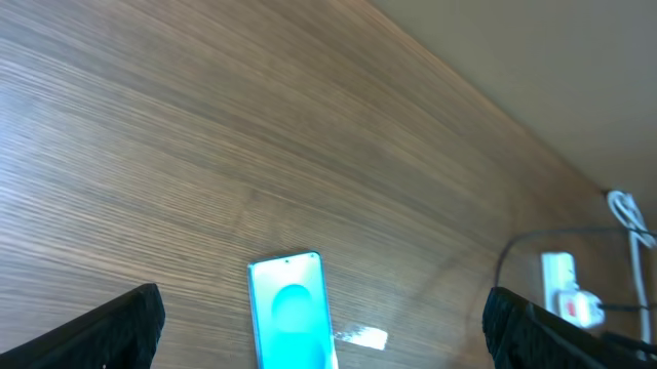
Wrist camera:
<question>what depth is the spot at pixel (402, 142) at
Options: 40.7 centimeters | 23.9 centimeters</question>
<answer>40.7 centimeters</answer>
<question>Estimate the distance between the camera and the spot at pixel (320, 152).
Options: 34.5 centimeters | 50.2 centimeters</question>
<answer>34.5 centimeters</answer>
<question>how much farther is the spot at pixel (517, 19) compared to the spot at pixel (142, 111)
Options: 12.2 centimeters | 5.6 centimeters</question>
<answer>12.2 centimeters</answer>
